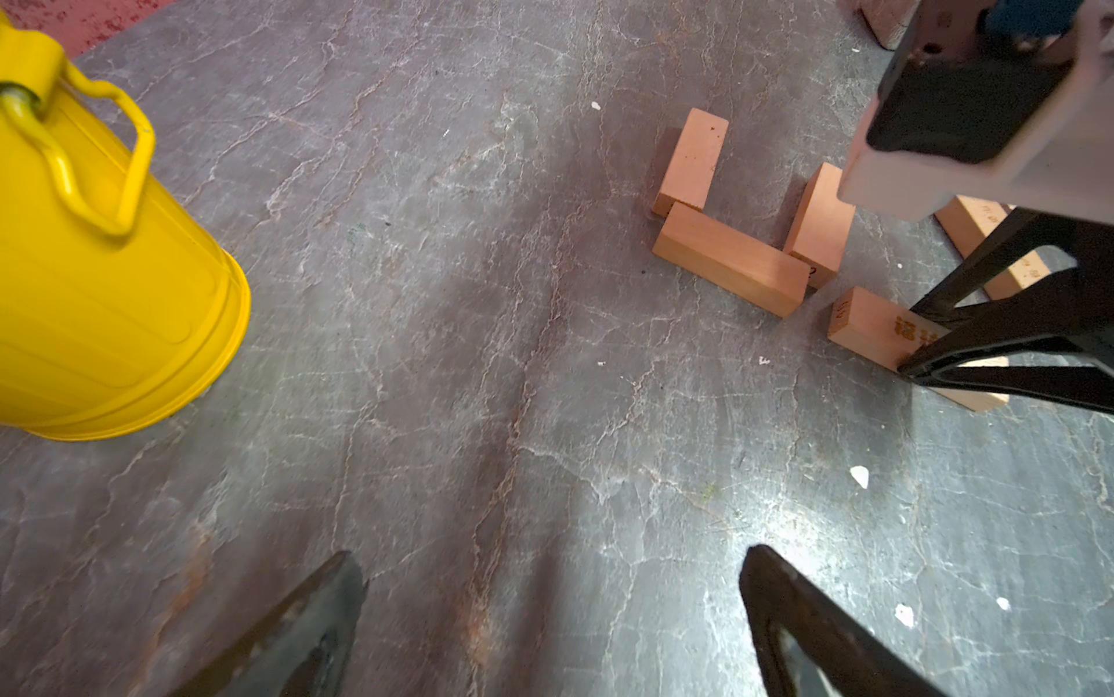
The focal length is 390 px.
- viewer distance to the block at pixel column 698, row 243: 0.20 meters
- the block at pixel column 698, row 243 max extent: 0.08 meters
